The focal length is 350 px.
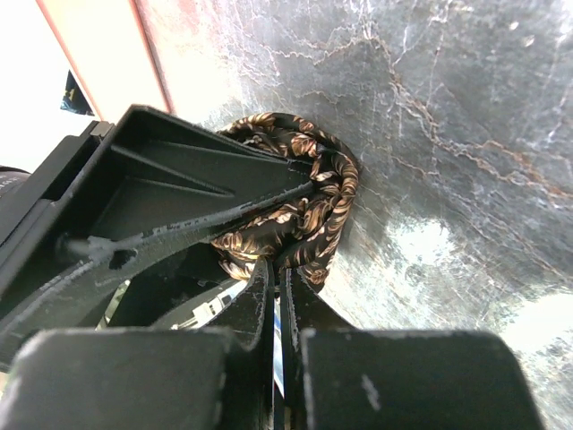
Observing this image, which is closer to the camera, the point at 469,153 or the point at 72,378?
the point at 72,378

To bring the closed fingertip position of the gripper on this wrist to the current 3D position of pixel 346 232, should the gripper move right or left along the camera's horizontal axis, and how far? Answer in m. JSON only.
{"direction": "right", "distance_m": 0.031}

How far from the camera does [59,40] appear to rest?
32.9 centimetres

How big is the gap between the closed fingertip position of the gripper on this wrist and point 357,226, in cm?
3.7

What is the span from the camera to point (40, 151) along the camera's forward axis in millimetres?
767

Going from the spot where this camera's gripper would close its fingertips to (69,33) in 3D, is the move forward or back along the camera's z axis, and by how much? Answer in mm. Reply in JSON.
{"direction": "forward", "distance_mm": 181}

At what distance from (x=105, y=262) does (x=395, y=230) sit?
10.0 centimetres

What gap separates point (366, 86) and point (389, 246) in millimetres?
62

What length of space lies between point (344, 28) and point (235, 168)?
2.62 inches

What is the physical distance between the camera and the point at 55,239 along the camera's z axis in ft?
0.36

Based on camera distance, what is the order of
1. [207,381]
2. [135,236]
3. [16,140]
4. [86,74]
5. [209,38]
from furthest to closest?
1. [16,140]
2. [86,74]
3. [209,38]
4. [135,236]
5. [207,381]

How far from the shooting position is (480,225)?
0.09 meters

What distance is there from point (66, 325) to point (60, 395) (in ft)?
0.32

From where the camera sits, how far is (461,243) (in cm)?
10.1

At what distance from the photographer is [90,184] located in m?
0.12

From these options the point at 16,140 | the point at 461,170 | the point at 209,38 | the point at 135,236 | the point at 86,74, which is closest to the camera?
the point at 461,170

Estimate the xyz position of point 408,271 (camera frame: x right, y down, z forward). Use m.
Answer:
(0.047, 0.021, 0.133)

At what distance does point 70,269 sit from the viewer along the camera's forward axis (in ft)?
0.35

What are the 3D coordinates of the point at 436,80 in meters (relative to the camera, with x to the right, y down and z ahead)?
(0.037, -0.033, 0.084)

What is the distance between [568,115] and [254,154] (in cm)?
10.6

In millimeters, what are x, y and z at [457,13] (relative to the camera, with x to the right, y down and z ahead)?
(36, -42, 73)

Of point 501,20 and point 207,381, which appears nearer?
point 207,381

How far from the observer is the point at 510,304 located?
0.312 ft

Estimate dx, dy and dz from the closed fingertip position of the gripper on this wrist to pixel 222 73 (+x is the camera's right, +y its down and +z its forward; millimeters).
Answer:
(-37, -109, 69)

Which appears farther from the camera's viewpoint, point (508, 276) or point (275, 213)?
point (275, 213)

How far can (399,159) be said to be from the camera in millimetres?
109

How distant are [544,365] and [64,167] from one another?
6.58 inches
